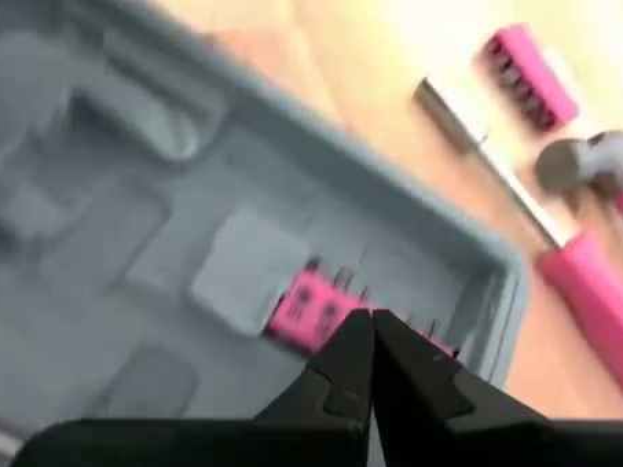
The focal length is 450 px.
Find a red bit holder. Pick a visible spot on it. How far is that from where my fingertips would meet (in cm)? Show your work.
Where the fingertips would meet: at (367, 325), depth ~ 10.9 cm
Red bit holder: at (526, 76), depth ~ 19.5 cm
Forward = object depth - fingertip depth = 19.5 - 10.9 = 8.6 cm
Right of the fingertips ~ 7.8 cm
Down from the fingertips ~ -9.5 cm
Straight-line distance = sqrt(forward**2 + right**2 + down**2) = sqrt(8.6**2 + 7.8**2 + (-9.5)**2) = 15.0 cm
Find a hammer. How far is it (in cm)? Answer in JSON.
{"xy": [618, 162], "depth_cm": 18.2}
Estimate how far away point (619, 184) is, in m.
0.18
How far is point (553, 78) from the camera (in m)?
0.20
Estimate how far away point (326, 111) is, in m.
0.16
